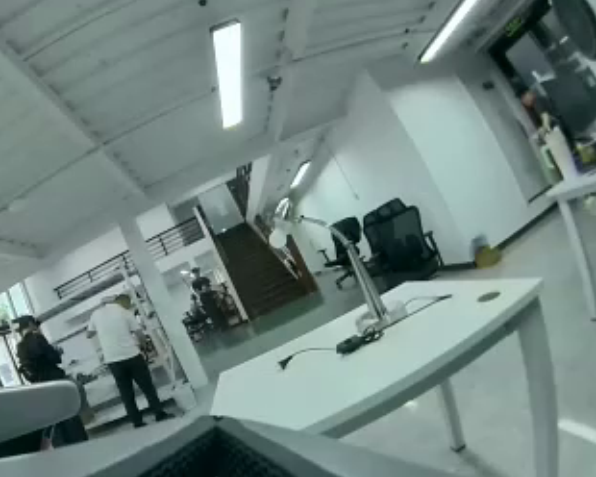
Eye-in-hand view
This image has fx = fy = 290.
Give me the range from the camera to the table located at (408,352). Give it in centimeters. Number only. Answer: 58.7
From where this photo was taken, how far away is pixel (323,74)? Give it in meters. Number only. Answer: 3.472
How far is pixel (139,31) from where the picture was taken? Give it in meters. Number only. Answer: 1.663
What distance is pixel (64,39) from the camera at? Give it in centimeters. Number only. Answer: 131.9
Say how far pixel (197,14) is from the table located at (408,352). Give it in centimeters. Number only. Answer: 243.9
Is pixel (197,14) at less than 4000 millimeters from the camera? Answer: Yes
